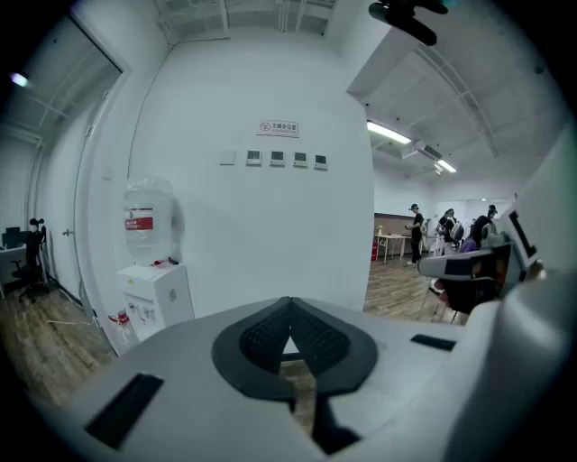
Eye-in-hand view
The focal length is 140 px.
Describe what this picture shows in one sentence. A wide-angle view over a dark gripper shows a white office wall with a row of small control panels and a water dispenser, a doorway to a room with a desk chair on the left, and people among tables in a larger room on the right.
Which lies at a shorter distance from the camera: the point at <170, 270> or the point at <334, 207>? The point at <170, 270>
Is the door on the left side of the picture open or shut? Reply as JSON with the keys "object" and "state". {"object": "door", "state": "open"}
